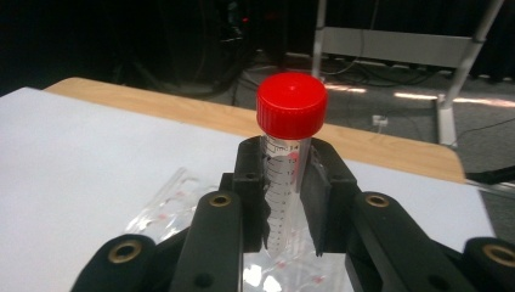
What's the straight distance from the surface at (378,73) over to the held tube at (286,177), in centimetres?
About 204.0 centimetres
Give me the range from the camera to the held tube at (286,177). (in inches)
About 3.3 inches
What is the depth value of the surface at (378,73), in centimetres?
About 186.3 centimetres
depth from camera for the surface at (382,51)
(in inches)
About 57.7 inches
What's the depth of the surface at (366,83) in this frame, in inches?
About 69.6 inches
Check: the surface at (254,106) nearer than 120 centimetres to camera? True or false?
False
